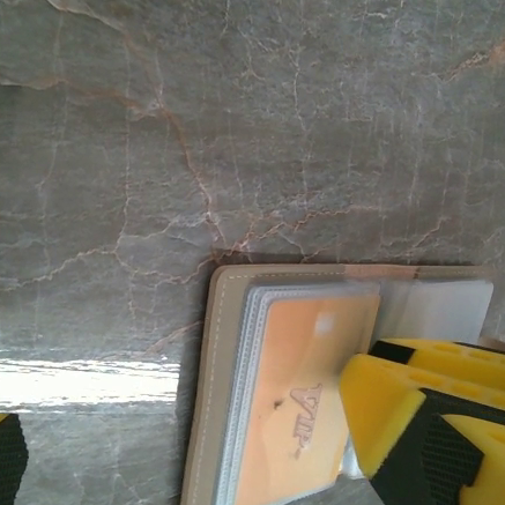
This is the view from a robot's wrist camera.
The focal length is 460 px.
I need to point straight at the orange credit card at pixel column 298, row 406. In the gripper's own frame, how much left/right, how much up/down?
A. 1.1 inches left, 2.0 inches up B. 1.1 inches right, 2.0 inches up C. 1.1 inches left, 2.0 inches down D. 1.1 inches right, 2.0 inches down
D

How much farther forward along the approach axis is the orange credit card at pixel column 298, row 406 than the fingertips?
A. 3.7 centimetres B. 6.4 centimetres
B

